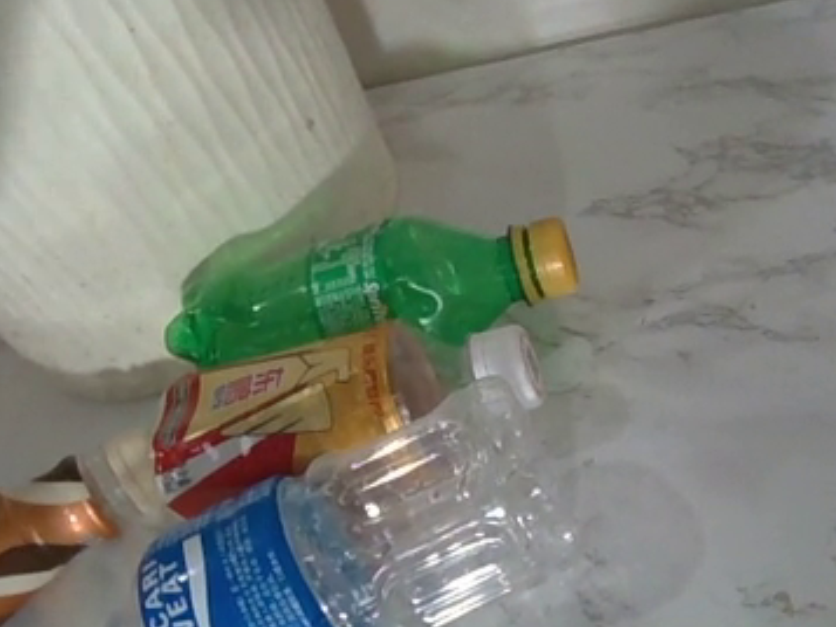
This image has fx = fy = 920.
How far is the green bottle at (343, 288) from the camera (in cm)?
36.2
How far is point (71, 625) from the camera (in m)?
0.35
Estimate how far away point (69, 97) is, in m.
0.34
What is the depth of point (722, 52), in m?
0.48
